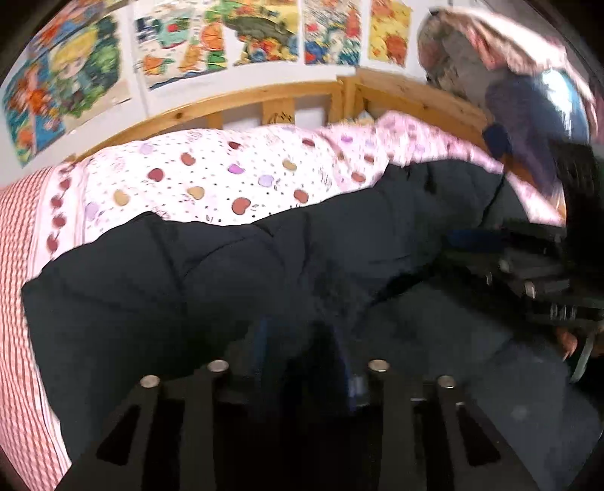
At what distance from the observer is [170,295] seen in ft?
0.403

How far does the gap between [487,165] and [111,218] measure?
1.898ft

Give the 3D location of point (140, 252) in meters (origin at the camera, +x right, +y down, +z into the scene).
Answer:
(-0.105, -0.007, 0.130)

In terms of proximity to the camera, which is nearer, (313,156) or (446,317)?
(446,317)

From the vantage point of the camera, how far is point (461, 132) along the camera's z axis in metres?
0.433

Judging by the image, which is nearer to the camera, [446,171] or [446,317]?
[446,317]

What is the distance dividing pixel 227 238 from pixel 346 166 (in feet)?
0.672

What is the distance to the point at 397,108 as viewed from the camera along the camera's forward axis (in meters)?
0.587

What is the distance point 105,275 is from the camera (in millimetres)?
113

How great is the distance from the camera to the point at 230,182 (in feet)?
0.785

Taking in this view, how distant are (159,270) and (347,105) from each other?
2.943 ft

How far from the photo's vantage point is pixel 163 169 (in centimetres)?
21.5

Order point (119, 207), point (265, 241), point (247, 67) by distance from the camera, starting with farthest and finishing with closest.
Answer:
1. point (247, 67)
2. point (119, 207)
3. point (265, 241)

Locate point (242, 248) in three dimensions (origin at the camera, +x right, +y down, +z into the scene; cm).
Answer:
(-3.6, -0.9, 14.8)

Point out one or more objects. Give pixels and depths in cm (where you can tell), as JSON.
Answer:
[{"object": "pink apple-print duvet", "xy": [211, 177], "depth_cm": 23.7}, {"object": "big black quilted puffer coat", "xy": [234, 272], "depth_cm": 13.6}, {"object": "red-and-white striped sheet", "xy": [15, 287]}]

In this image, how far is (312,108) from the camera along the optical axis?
75.0 cm

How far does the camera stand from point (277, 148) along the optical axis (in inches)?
10.68

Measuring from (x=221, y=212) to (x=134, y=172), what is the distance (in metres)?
0.116
